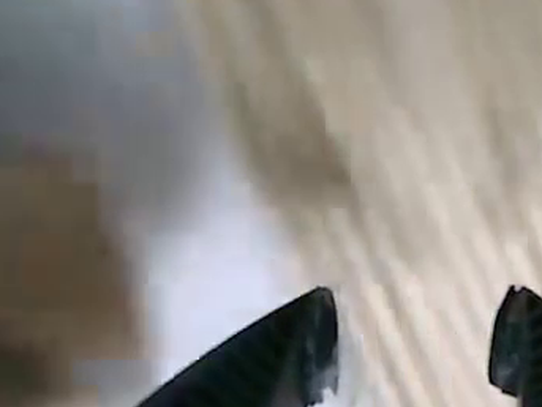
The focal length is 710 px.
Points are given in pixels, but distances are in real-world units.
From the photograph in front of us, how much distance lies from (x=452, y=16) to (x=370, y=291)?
58mm

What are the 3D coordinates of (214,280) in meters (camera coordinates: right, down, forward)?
(-0.012, 0.016, 0.153)

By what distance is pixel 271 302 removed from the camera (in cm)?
15.4

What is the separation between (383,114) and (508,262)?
41mm

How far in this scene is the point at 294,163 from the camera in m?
0.142

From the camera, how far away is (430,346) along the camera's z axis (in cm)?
15.2

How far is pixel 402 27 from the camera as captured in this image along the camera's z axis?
0.131m

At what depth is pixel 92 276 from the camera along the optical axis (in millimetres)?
155

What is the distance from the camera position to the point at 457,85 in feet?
0.436

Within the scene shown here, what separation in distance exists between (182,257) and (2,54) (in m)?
0.051

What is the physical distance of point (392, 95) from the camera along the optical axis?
135 mm

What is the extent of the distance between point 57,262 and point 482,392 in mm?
96

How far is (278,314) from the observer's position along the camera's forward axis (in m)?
0.128

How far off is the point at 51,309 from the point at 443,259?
8.3cm

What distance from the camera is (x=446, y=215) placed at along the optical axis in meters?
0.142

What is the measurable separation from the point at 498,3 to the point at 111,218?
0.286ft

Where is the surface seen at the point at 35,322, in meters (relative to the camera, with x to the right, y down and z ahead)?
(-0.050, 0.025, 0.160)

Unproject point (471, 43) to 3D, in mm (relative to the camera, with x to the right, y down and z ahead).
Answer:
(37, -30, 130)
